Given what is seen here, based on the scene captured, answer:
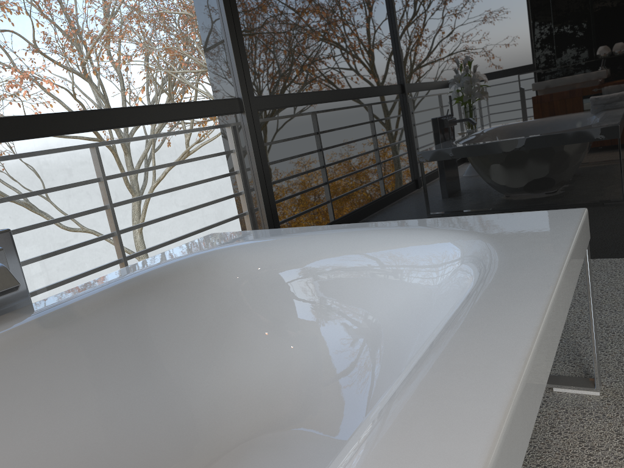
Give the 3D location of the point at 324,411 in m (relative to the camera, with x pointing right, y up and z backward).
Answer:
(0.04, -0.51, -1.52)

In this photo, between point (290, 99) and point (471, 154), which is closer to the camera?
point (471, 154)

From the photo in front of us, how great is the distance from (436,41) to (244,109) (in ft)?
3.92

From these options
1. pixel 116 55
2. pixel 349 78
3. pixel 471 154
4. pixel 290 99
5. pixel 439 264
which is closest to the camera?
pixel 439 264

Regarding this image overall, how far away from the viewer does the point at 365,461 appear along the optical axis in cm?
55

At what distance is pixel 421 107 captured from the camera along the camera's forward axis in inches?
109

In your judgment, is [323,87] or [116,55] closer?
[323,87]

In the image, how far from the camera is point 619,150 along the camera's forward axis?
2.37 meters

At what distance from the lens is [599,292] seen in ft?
7.02

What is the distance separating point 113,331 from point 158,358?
0.50ft

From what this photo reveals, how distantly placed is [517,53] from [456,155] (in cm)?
55

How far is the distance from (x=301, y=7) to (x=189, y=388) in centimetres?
221

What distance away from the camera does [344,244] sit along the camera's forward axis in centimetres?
164

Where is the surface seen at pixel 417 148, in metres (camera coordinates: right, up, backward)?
(0.55, 0.42, -2.83)

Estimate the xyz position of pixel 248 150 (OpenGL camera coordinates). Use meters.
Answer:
(-0.85, 1.04, -7.24)

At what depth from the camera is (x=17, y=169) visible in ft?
11.4

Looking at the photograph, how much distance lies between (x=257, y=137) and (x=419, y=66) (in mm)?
1101

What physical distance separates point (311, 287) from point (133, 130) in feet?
55.9

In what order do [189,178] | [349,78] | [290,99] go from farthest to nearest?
[189,178]
[290,99]
[349,78]

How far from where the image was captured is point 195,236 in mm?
4639

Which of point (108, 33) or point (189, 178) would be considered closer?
point (189, 178)

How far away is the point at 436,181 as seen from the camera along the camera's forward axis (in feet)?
9.27

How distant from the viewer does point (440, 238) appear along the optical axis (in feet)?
4.70
